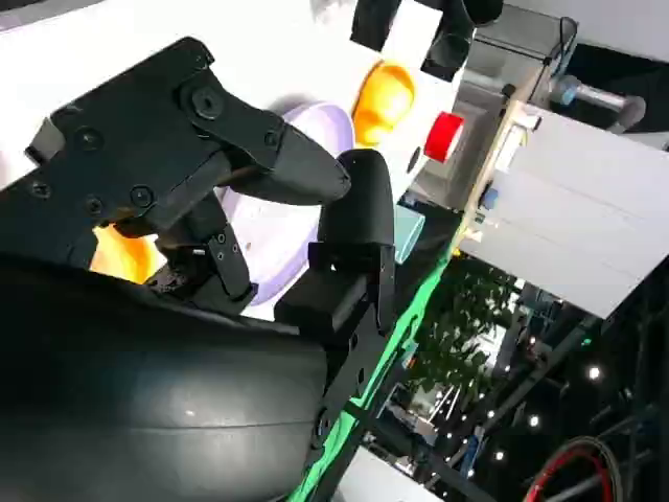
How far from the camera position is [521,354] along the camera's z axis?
4735mm

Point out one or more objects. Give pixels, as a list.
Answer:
- plate (315, 119)

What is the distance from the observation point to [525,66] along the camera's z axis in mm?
1943

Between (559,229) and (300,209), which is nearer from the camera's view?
(300,209)

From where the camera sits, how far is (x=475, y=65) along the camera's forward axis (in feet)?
6.711

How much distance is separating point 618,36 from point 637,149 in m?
0.768

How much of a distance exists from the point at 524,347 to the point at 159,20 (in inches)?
204.25

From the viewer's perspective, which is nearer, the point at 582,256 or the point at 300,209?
the point at 300,209

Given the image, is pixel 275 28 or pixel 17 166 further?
pixel 275 28

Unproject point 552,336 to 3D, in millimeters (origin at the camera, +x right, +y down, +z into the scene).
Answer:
(2423, 908, 4541)

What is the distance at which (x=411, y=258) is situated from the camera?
3.683ft

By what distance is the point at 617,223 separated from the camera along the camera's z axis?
2226mm

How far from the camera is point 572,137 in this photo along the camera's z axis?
206.5cm

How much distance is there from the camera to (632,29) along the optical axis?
7.328 feet

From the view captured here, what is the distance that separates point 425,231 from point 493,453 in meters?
4.909

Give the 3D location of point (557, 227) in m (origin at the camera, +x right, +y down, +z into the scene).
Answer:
(1.294, -0.161, 2.369)

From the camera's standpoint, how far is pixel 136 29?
17.8 cm

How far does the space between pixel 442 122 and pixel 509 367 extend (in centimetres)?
468.2
